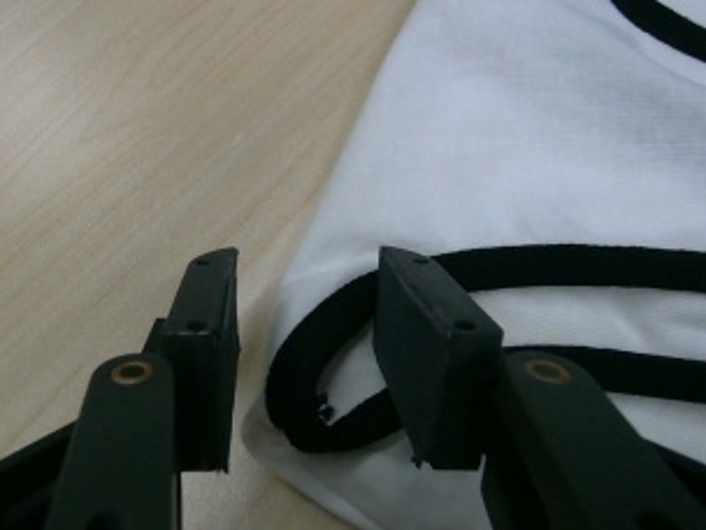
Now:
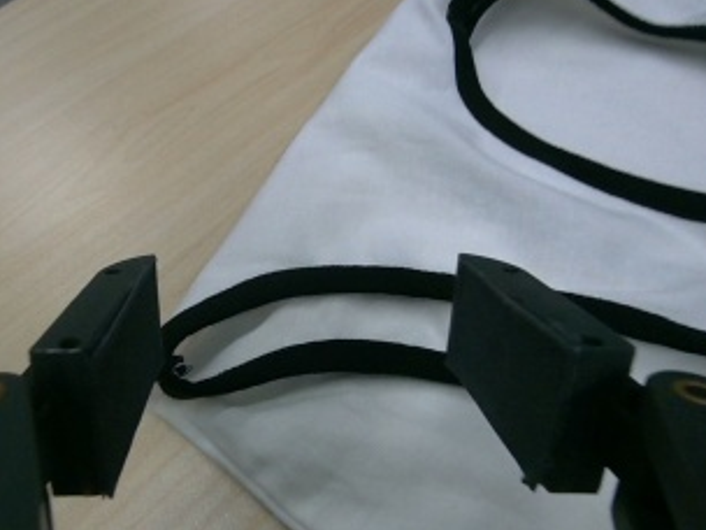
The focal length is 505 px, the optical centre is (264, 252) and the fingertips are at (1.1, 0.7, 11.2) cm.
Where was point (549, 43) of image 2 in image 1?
out of view
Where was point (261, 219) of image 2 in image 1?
[361, 186]
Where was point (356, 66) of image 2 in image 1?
out of view
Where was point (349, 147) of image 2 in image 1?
[465, 71]
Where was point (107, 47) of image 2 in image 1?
out of view
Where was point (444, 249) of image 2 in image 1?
[620, 209]
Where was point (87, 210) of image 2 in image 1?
[110, 154]
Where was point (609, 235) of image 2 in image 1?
out of view
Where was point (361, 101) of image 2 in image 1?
[475, 1]
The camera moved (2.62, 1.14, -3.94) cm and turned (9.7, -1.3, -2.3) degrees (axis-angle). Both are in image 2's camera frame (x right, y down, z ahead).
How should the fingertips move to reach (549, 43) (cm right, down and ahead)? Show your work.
In image 1: out of view, so can't triangulate
Depth by eye: about 19.2 cm
Right of the camera: about 11.0 cm
Down from the camera: about -8.1 cm
From the fingertips = (right, down, depth) - fingertips = (11.0, -8.1, 19.2) - (1.1, 0.7, 11.2) = (9.9, -8.8, 8.0) cm
Between the fingers? no
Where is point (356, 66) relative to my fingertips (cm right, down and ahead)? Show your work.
In image 1: out of view, so can't triangulate
Depth by eye: about 18.9 cm
Right of the camera = (x - centre x) * depth / focal length = (356 - 264) * 18.9 / 505 = 3.4 cm
Down from the camera = (y - centre y) * depth / focal length = (66 - 252) * 18.9 / 505 = -7.0 cm
From the fingertips = (right, down, depth) - fingertips = (3.4, -7.0, 18.9) - (1.1, 0.7, 11.2) = (2.3, -7.7, 7.7) cm
Between the fingers? no
